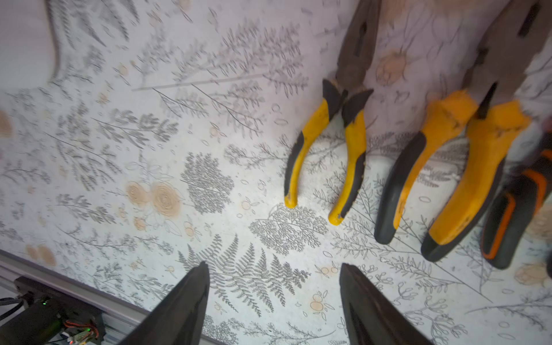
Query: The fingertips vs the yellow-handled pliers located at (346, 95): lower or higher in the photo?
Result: lower
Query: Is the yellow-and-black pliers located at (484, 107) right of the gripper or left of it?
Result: right
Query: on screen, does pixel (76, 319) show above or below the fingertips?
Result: below
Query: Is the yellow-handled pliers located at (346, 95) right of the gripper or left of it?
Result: right
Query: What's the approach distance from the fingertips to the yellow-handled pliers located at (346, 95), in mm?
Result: around 79 mm
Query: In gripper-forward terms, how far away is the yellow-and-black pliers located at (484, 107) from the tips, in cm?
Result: around 5.7 cm
